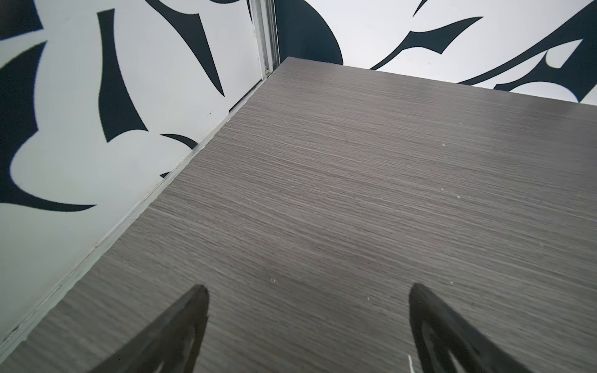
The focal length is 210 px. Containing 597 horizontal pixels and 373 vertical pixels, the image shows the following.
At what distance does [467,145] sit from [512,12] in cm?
20.6

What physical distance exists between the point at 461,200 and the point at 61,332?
335 millimetres

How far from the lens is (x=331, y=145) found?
0.26 m

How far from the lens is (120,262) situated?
172 millimetres

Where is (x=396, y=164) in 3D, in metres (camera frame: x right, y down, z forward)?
(0.110, -0.020, 0.236)

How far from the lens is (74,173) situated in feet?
0.65

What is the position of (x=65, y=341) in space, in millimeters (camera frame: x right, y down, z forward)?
(-155, 98, 138)

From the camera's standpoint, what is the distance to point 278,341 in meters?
0.14

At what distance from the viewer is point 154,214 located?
0.20 meters

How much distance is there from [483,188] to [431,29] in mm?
262

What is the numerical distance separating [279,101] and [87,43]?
0.21m

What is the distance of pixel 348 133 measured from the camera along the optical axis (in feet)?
0.90

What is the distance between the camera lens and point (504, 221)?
18.8 centimetres

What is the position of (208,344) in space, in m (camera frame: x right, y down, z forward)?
(-0.059, 0.097, 0.134)

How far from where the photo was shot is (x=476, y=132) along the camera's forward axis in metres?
0.27

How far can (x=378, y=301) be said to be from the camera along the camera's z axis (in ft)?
0.49

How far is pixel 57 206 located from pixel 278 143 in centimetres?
22.2

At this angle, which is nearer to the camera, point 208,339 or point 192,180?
point 208,339

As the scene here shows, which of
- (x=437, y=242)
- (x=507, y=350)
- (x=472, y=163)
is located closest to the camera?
(x=507, y=350)

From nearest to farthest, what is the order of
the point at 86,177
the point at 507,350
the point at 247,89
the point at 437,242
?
the point at 507,350 < the point at 437,242 < the point at 86,177 < the point at 247,89

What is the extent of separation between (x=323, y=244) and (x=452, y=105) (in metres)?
0.30

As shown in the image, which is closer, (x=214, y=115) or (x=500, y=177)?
(x=500, y=177)

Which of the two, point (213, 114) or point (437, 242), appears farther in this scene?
point (213, 114)
